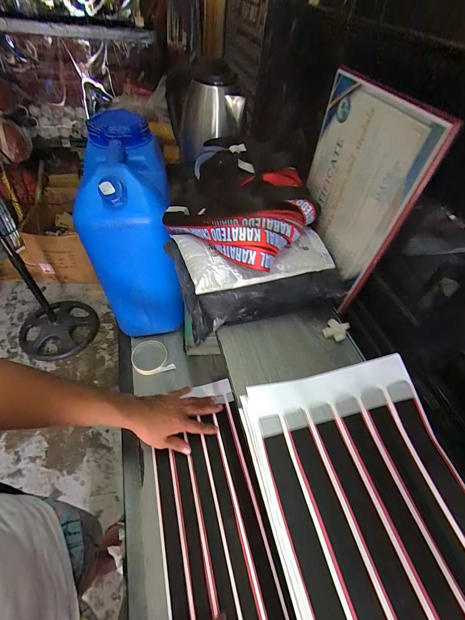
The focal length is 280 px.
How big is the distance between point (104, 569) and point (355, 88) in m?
1.468

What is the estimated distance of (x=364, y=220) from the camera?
0.391 meters

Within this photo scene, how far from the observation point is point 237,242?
34.2 cm

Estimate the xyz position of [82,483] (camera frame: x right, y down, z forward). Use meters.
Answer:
(-0.638, 0.742, 1.201)

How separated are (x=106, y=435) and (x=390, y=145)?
1.499 meters

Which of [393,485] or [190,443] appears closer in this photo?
[393,485]

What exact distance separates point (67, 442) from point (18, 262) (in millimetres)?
869

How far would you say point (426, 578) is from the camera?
267 mm

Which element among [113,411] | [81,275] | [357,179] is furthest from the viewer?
[81,275]

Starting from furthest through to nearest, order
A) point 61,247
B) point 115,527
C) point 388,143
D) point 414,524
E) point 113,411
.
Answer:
point 61,247 > point 115,527 > point 113,411 > point 388,143 > point 414,524

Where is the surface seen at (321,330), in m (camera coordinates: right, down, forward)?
(0.143, 0.032, 0.456)

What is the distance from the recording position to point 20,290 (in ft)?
6.125

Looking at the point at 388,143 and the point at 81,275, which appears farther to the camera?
the point at 81,275

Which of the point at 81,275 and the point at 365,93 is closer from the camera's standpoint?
the point at 365,93

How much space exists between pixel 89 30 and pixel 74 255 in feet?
4.637

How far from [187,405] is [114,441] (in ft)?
3.219

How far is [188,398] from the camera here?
596 millimetres

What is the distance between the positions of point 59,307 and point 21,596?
5.743ft

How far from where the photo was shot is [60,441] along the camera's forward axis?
1303 millimetres

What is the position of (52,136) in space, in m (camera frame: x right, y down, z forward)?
(-1.297, -1.249, 2.034)

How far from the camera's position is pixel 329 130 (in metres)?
0.427

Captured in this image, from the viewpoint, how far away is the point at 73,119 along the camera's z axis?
198.3 cm

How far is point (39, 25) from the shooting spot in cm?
165.9
